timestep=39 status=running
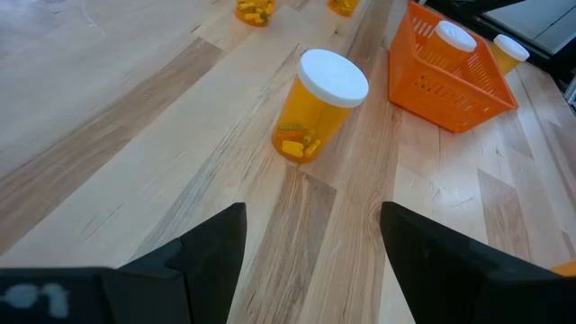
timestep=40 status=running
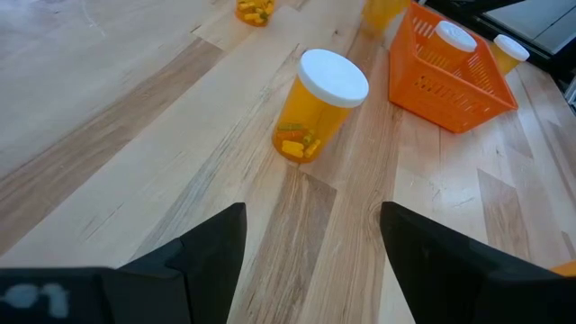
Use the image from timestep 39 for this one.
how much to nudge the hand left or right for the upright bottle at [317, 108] Right by 0.5 cm.
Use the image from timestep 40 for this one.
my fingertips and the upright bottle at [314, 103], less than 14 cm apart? Yes.
